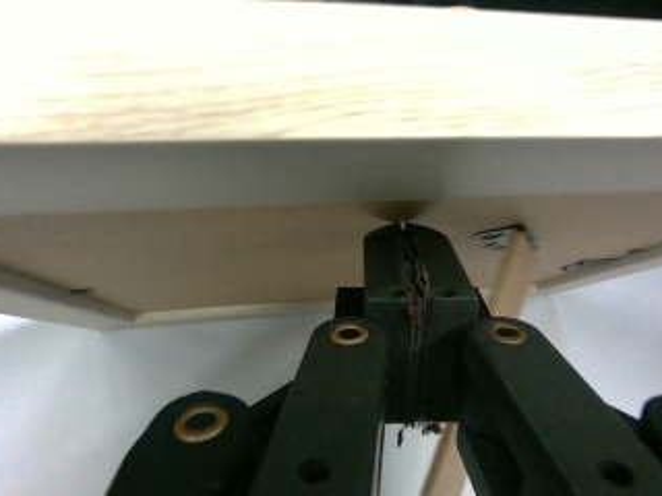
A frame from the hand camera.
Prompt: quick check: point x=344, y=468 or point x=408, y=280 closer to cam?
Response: Point x=344, y=468, it seems.

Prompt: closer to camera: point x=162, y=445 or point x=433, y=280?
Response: That would be point x=162, y=445.

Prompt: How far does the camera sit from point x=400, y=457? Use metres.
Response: That's 0.202 metres.

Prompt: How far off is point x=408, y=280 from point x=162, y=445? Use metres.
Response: ~0.051 metres

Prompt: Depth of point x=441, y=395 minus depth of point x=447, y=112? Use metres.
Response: Point x=441, y=395 is 0.023 metres farther back.

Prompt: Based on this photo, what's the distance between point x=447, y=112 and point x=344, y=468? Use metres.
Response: Around 0.047 metres.

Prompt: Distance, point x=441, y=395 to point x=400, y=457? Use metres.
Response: I'd say 0.136 metres.

